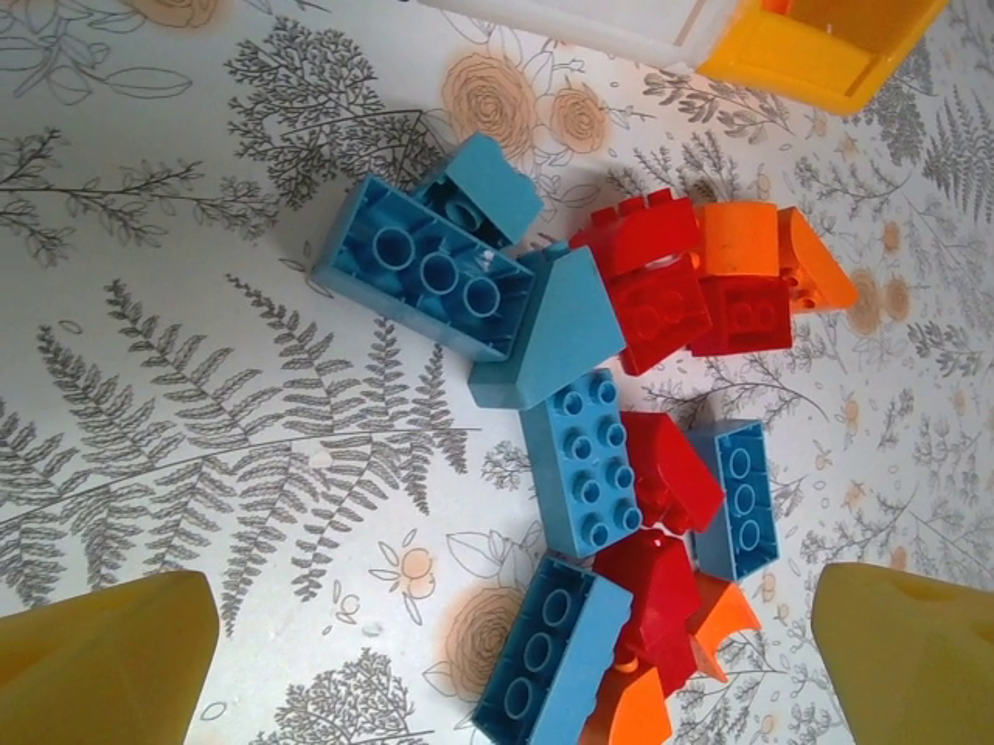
vertical gripper-frame offset to the light blue lego @ (539,694)? Roughly is fine. down 4 in
To grab the light blue lego @ (539,694), do I steer left or right? right
